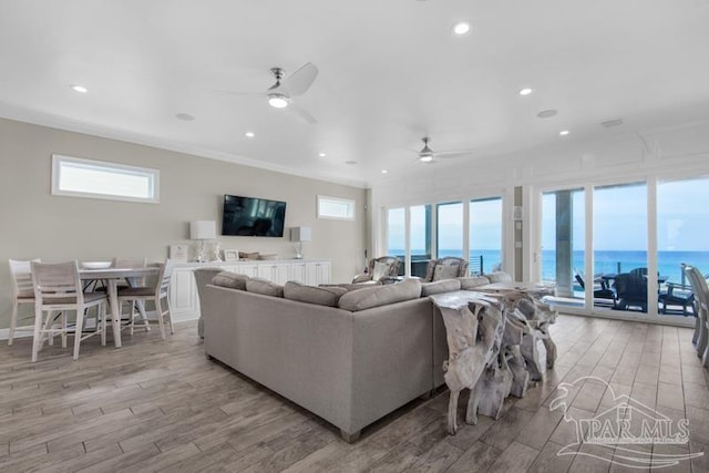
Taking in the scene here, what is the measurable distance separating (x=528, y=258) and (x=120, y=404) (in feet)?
19.7

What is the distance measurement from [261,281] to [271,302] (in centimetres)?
33

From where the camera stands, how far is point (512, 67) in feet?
10.0

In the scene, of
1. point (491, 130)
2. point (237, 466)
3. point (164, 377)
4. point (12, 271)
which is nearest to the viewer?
point (237, 466)

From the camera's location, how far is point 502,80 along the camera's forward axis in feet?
10.8

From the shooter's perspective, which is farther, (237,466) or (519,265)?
(519,265)

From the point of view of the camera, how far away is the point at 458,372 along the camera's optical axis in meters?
2.03

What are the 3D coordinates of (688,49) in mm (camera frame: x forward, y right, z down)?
(2787, 2796, -1567)

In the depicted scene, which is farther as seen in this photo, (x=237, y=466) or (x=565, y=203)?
(x=565, y=203)

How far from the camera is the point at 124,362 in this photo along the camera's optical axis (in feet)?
10.6

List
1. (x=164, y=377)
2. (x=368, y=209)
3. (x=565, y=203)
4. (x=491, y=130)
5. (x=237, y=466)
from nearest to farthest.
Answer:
1. (x=237, y=466)
2. (x=164, y=377)
3. (x=491, y=130)
4. (x=565, y=203)
5. (x=368, y=209)

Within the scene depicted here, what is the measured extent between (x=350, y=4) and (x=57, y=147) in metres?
4.41

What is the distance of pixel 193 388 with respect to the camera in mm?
2658

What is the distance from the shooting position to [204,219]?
18.7 ft

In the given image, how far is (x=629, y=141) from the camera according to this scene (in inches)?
197

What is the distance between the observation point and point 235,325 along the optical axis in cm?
287

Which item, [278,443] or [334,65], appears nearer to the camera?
[278,443]

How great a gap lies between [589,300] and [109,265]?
7.23 m

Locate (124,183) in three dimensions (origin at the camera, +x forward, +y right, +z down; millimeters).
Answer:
(4941, -3411, -789)

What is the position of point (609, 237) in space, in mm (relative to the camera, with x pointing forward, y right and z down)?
(5270, 4041, 18)

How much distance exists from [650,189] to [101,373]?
7144mm

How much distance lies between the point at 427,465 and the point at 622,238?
524 centimetres

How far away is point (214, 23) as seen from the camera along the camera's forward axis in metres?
2.48
